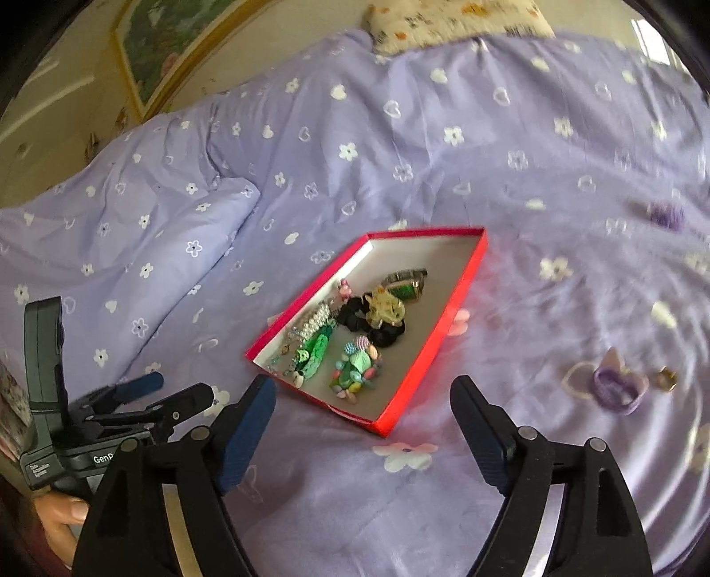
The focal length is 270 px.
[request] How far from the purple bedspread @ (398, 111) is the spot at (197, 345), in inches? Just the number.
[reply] 23.6
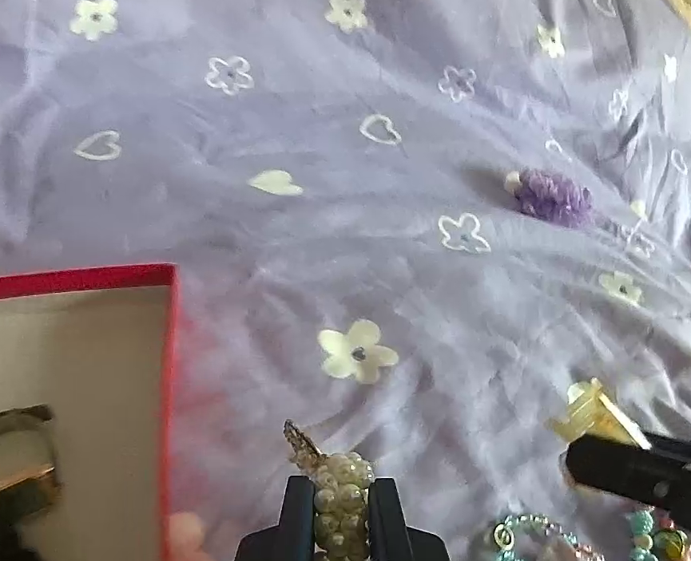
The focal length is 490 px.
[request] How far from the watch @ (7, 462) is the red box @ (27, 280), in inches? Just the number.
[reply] 4.2
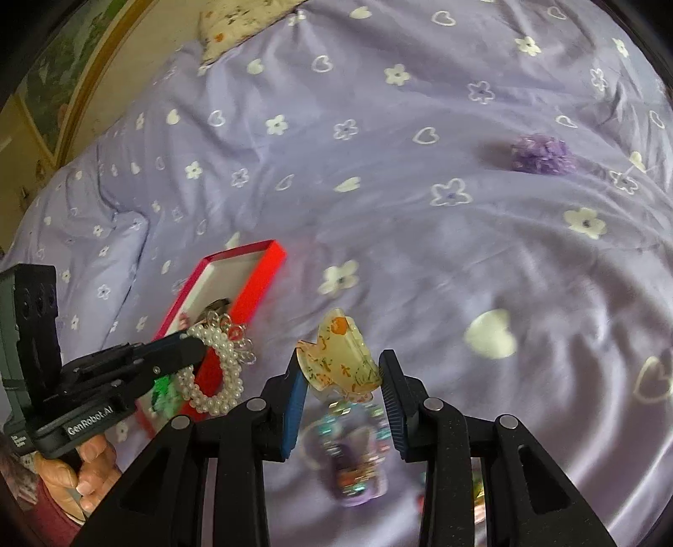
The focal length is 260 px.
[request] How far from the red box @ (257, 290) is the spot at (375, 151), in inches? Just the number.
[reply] 10.4
